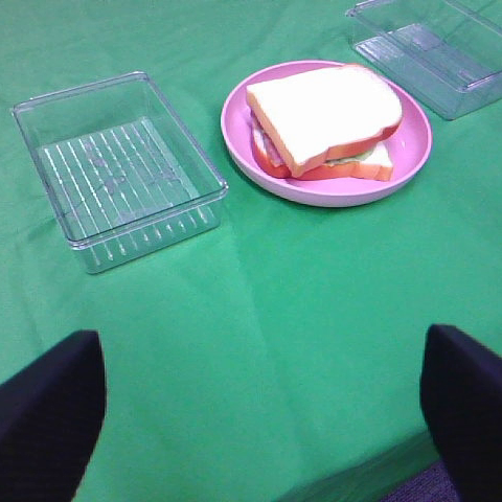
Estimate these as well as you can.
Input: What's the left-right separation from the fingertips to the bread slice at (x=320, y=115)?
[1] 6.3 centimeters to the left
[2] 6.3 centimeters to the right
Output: 2
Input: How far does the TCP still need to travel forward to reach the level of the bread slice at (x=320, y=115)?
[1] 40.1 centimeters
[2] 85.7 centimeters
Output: 1
